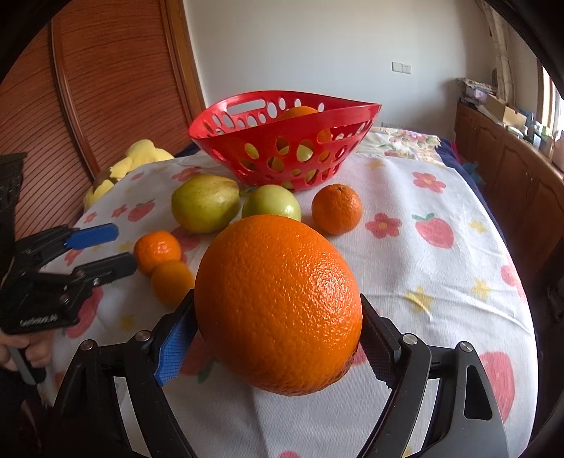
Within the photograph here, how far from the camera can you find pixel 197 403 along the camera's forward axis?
10.0 centimetres

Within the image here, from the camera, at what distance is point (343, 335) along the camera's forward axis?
2.92 inches

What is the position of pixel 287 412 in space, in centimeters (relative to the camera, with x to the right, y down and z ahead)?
(0.6, 10.4, 9.5)

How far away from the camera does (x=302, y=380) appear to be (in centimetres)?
6.7

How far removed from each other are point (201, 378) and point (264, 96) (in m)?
0.39

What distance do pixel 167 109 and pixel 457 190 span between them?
1.27m

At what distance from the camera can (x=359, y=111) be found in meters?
0.15

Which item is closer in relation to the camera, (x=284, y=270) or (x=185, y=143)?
(x=284, y=270)

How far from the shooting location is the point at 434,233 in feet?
0.57

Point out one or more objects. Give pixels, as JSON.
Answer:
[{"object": "wooden panel wall", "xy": [105, 88]}]

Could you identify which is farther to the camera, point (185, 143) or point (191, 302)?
point (185, 143)

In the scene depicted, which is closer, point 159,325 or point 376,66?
point 159,325

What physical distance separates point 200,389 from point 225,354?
2.80 inches

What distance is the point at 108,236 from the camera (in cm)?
16.8

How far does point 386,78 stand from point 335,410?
82.56 inches

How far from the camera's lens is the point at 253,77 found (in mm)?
1666

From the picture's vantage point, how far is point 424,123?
1.47 meters

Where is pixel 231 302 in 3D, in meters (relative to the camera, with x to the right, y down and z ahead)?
(-0.016, 0.024, 0.073)
